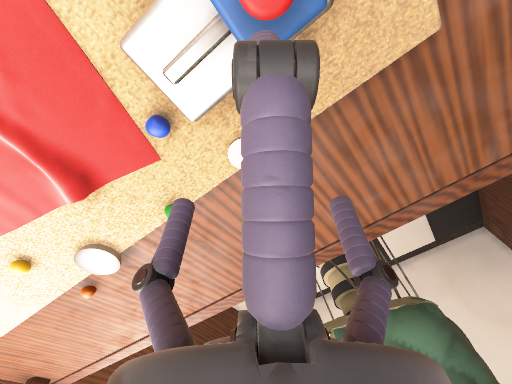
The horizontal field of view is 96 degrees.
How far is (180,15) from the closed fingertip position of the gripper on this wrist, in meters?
0.110

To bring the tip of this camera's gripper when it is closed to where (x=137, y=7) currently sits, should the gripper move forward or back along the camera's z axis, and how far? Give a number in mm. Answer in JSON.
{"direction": "forward", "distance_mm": 49}

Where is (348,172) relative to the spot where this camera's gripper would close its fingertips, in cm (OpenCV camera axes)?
(11.7, -1.2, 17.2)

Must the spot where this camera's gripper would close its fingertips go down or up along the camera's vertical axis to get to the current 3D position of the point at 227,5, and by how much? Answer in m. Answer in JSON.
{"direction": "up", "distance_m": 0.081}

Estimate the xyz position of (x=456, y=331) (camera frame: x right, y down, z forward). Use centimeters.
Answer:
(37.6, 26.2, 43.4)

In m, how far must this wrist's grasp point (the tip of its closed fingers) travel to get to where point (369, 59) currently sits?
0.169

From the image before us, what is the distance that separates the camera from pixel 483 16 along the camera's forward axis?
211 mm

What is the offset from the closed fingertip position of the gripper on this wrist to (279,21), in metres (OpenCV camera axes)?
(0.009, -0.077, -0.007)

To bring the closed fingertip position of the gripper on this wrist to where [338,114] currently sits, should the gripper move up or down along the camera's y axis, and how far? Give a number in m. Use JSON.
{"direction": "up", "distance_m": 0.072}

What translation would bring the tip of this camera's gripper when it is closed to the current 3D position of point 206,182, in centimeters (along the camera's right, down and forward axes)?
(-6.3, 0.2, 14.8)

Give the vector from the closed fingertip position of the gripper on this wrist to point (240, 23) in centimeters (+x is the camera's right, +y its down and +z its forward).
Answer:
(-1.2, -7.6, -0.7)

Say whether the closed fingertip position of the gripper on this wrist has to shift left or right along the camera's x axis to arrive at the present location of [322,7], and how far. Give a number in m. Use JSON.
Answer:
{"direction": "right", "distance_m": 0.031}

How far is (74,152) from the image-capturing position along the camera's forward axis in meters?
0.243

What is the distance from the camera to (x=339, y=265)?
70.2 centimetres

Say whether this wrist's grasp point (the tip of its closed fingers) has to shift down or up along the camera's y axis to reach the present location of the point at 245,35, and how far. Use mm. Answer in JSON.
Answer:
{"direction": "up", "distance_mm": 71}

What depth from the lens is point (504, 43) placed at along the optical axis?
226 millimetres

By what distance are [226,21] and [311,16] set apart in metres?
0.045

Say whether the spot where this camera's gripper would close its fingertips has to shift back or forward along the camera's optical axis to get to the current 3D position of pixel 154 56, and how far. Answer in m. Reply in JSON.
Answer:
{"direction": "forward", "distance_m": 0.026}
